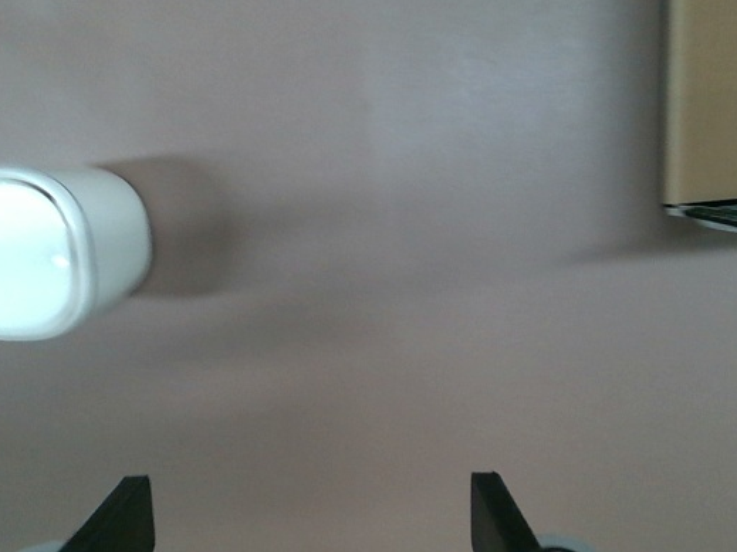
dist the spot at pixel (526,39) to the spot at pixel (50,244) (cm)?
41.9 cm
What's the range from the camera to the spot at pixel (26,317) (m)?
0.404 m
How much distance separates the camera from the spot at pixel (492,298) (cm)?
52.6 cm
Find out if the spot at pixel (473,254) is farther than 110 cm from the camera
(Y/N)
N
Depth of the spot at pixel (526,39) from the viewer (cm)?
47.5 cm
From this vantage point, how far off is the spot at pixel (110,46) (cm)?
49.2 cm
